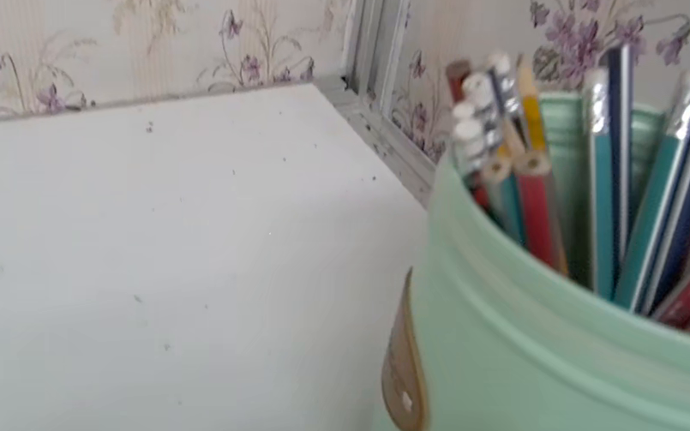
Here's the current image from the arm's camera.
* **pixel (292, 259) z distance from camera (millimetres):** 355
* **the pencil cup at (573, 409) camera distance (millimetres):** 145
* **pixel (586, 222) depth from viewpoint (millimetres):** 207
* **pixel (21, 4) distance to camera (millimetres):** 423
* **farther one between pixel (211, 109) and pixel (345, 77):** pixel (345, 77)
